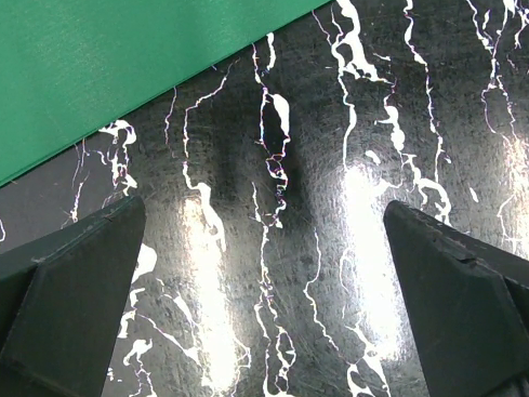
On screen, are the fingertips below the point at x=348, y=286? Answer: No.
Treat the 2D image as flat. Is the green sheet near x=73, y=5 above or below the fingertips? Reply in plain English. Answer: In the 2D image, the green sheet near x=73, y=5 is above the fingertips.
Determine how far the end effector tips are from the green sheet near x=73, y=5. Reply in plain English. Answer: 0.197 metres.
